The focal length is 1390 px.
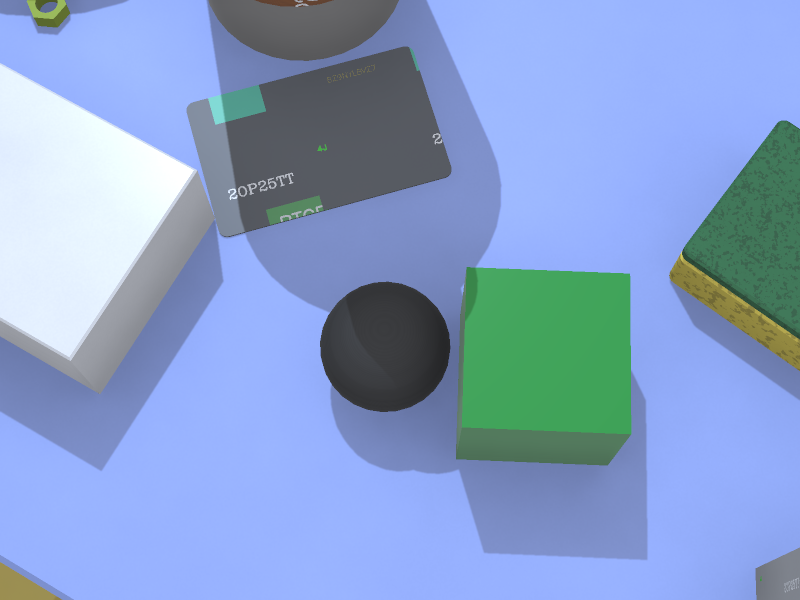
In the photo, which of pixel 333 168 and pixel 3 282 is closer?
pixel 3 282

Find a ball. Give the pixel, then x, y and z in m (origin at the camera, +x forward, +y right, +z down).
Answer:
(385,347), at (0.436, -0.005, 0.015)

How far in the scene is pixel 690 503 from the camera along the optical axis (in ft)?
1.521

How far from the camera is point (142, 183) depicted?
44.9cm

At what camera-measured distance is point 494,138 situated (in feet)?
1.651

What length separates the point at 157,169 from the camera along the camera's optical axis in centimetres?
45.1

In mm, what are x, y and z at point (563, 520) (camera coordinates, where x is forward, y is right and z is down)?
(462, 54, 73)

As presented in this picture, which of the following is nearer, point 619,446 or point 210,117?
point 619,446

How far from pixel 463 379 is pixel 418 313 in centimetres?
3.1

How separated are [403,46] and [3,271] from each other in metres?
0.169

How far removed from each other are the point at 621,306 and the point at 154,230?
0.490ft

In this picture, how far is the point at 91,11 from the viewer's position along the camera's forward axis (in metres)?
0.519

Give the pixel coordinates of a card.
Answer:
(317, 141)

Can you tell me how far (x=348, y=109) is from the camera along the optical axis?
1.660 feet

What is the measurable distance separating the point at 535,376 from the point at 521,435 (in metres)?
0.019

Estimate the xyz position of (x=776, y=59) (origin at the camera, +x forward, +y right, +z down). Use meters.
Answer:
(0.512, 0.139, -0.088)

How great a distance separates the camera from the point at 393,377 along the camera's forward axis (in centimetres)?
43.8

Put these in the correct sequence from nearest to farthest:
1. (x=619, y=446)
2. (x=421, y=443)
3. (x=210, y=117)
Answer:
1. (x=619, y=446)
2. (x=421, y=443)
3. (x=210, y=117)

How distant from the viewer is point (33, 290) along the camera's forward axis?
438mm
